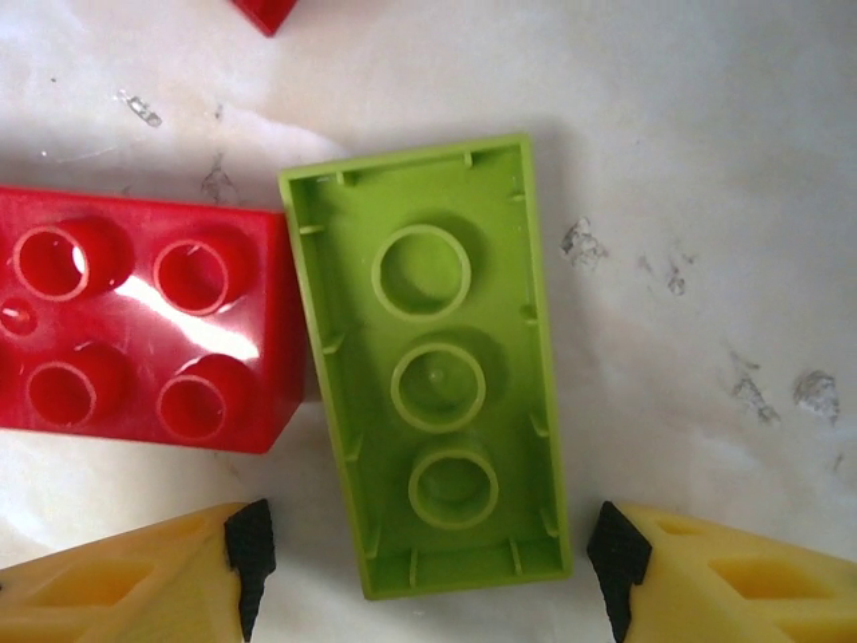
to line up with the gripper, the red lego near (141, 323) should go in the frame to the right.
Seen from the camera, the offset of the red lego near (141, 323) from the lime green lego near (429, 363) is 1.4 inches to the left, 0.2 inches up and 0.4 inches back.
